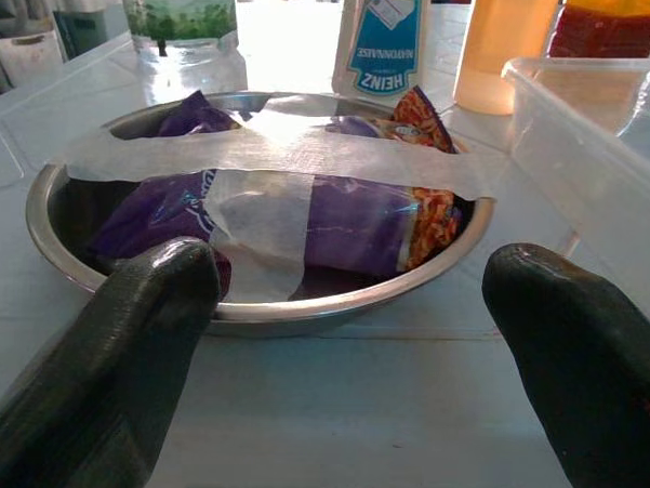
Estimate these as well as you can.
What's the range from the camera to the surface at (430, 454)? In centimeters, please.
approx. 11.4 cm
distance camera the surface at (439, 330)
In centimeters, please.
approx. 14.3 cm
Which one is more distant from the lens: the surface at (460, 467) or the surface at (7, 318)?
the surface at (7, 318)
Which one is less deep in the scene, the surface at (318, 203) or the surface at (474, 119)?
the surface at (318, 203)
